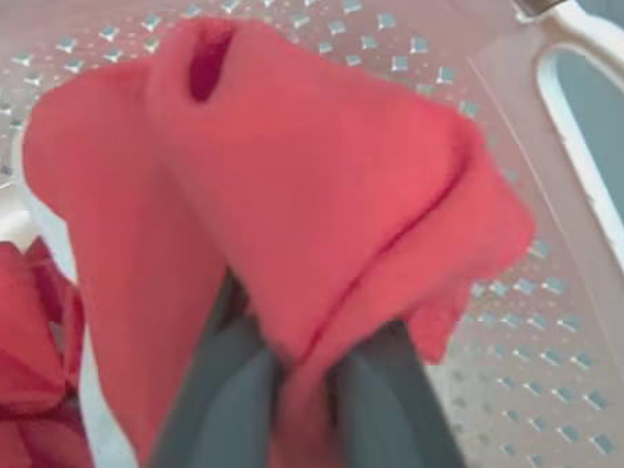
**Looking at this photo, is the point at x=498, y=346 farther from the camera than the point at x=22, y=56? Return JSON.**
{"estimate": true}

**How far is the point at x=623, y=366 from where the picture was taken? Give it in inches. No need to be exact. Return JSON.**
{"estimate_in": 8}

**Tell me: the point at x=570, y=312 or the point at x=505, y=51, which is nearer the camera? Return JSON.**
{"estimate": "point at x=505, y=51"}

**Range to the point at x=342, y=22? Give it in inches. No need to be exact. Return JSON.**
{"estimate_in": 8}

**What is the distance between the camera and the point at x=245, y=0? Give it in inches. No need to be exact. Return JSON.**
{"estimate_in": 8}

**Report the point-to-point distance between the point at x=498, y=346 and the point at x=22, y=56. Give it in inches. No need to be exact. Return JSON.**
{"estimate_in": 7}

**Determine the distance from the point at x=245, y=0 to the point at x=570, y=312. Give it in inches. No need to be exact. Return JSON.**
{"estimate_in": 5}

